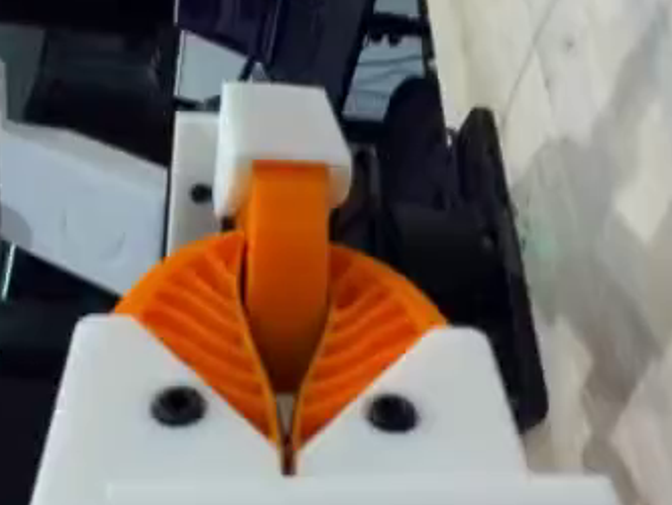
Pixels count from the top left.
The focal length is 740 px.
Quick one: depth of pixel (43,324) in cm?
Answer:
259.4
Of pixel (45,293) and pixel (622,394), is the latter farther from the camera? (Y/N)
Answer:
N.
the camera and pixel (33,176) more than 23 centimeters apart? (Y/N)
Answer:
Y.
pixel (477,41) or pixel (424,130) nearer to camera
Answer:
pixel (477,41)
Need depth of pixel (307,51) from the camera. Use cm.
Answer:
110.3
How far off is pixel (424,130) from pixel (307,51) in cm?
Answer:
63.6
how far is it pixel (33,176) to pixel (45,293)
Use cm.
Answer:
251.3
